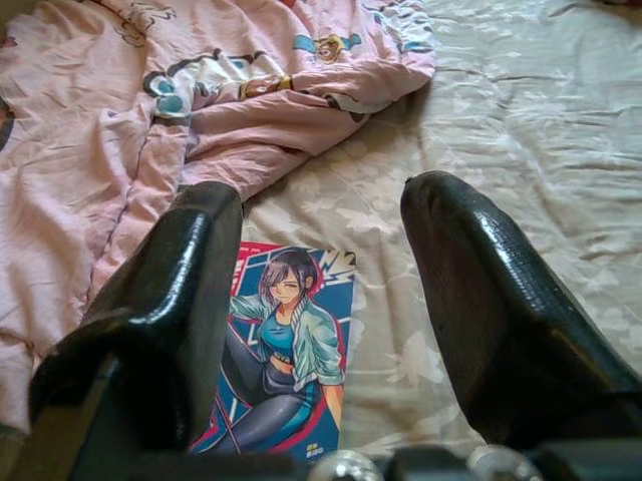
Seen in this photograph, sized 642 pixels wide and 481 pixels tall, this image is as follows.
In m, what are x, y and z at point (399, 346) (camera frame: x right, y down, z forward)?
(0.065, 0.087, 0.316)

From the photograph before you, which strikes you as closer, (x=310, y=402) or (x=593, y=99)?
(x=310, y=402)

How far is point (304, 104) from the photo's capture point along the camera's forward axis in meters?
0.442

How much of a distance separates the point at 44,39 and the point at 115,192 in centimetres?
41.4

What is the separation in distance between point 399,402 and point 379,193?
21.9 centimetres

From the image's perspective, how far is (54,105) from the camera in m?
0.488

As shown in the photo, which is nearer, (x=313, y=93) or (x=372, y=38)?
(x=313, y=93)

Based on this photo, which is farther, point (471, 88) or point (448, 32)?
point (448, 32)

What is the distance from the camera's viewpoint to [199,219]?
0.070m

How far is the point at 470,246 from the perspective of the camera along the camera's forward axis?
0.067m

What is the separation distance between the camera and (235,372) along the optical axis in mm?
290

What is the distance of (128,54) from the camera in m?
0.570

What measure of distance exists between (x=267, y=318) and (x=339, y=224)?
0.126 metres

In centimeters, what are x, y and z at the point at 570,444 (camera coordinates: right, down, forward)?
(3.4, 2.8, 5.3)

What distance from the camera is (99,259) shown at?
0.319 metres

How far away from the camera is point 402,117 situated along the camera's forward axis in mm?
528

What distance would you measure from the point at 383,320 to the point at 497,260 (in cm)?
27.7

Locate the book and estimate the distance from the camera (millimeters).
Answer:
(286, 346), 305 millimeters
